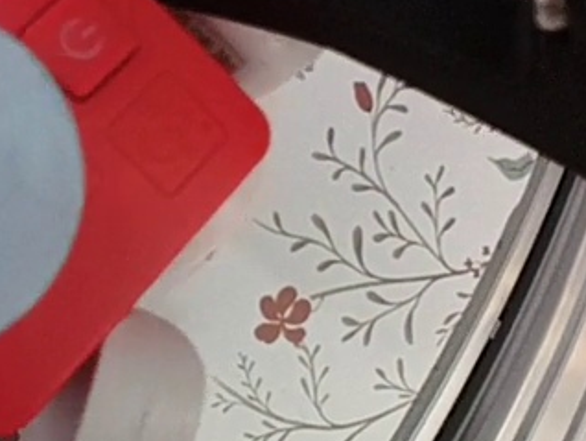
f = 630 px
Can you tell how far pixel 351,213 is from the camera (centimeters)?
About 20.2 cm.

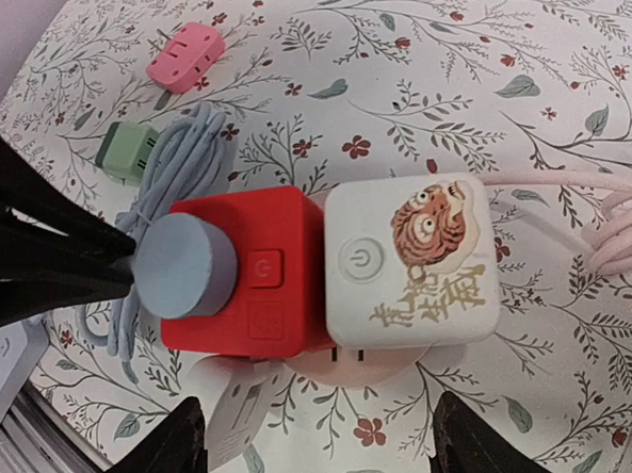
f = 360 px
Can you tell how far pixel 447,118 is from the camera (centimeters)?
About 21.2 cm.

